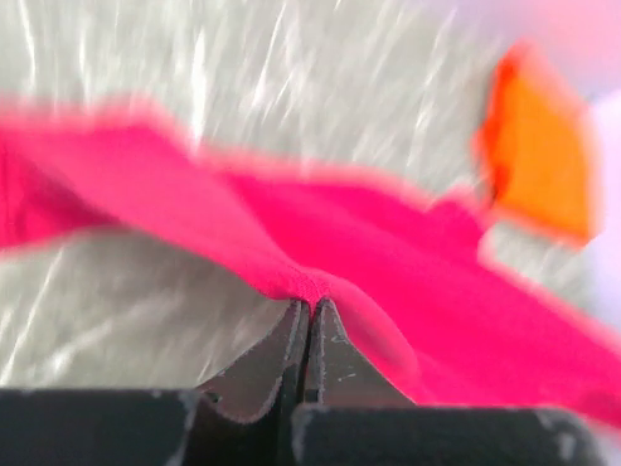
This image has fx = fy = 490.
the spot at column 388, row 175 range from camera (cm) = 54.0
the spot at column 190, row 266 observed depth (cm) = 40.2
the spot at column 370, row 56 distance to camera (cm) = 55.6
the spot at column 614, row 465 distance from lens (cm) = 69.1
